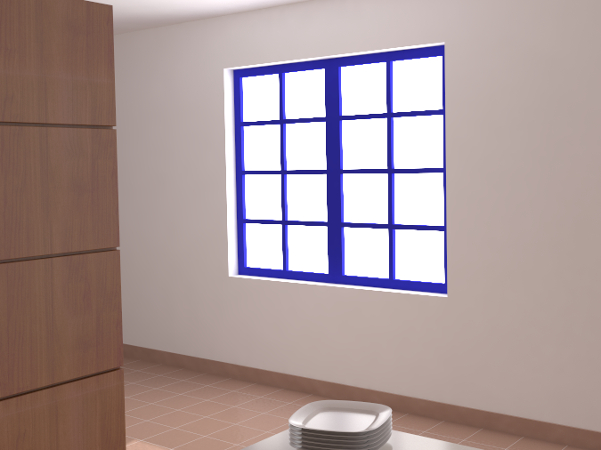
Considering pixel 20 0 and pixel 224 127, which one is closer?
pixel 20 0

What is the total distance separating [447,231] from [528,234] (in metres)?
0.48

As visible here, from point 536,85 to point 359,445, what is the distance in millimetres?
2771

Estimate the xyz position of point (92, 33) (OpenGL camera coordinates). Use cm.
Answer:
(-66, 61, -255)

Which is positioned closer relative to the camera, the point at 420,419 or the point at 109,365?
the point at 109,365

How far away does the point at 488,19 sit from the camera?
13.6 ft

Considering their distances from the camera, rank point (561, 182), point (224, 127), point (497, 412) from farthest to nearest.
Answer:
point (224, 127), point (497, 412), point (561, 182)

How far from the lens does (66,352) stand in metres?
2.52

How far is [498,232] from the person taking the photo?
421cm

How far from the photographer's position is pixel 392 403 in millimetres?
4710

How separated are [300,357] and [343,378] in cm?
35

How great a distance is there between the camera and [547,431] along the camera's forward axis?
4.10 metres

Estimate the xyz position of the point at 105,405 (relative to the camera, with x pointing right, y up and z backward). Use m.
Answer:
(-0.64, -0.59, -2.64)

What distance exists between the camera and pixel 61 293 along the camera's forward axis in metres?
2.50

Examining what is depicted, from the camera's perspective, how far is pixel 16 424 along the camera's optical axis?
240 cm

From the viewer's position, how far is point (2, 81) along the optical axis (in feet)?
7.62

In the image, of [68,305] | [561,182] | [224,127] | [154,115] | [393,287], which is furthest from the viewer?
[154,115]

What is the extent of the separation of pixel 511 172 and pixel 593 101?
56 cm

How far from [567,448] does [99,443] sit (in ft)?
8.10

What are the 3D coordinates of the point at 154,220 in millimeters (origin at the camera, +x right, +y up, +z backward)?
(-1087, 38, -5972)

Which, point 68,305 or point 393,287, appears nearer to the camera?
point 68,305

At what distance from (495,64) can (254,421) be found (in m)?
2.42

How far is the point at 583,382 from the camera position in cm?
397
